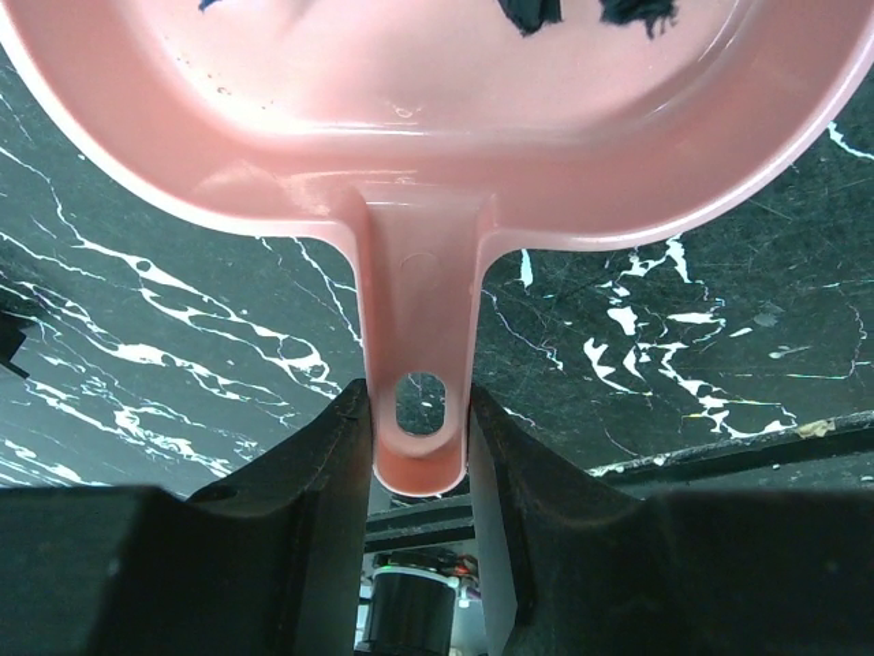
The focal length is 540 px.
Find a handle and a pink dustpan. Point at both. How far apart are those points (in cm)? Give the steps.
Handle: pixel (419, 233), depth ≈ 11.0 cm
Pink dustpan: pixel (419, 137), depth ≈ 11.8 cm
Offset across the image ≈ 2.3 cm
Depth offset = 11.8 − 11.0 = 0.8 cm
Total distance = √(offset across the image² + depth offset²) = √(2.3² + 0.8²) = 2.4 cm
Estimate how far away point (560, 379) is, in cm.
19.9
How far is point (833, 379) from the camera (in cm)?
17.5
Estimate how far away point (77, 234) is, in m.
0.181
